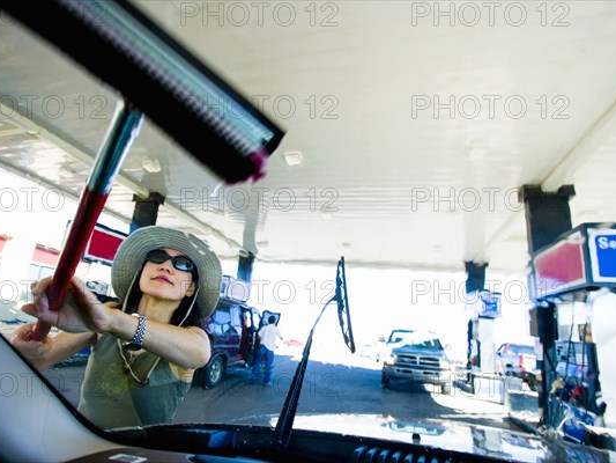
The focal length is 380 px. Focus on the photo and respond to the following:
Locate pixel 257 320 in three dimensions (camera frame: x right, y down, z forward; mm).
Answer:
(-544, 940, 4013)

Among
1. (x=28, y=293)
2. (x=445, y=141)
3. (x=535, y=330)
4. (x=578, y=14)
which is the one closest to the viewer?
(x=28, y=293)

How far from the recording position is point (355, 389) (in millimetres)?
7766

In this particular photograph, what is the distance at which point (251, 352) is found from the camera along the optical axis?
198 inches

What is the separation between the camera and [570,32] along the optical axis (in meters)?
3.72

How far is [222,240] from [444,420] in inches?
66.7

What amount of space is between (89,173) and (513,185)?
7.52 m

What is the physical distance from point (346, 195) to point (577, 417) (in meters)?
4.98

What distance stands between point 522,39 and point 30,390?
15.2ft

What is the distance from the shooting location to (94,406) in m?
1.35

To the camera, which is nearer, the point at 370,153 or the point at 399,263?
the point at 370,153

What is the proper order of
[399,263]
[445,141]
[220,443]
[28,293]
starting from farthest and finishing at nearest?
[399,263]
[445,141]
[220,443]
[28,293]

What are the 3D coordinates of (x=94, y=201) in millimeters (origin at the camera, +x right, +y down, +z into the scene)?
(-411, -57, 713)

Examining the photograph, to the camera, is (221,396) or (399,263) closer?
(221,396)

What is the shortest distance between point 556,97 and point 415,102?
5.27 feet

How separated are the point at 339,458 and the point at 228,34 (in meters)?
3.95

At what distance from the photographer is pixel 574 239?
563cm

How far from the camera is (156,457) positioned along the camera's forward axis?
118 cm

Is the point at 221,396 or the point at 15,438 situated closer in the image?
the point at 15,438

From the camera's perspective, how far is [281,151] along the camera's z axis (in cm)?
596

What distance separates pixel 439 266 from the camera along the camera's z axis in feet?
43.1

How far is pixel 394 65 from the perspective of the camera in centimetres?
420

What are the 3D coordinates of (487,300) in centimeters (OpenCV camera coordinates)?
(583, 224, 1261)
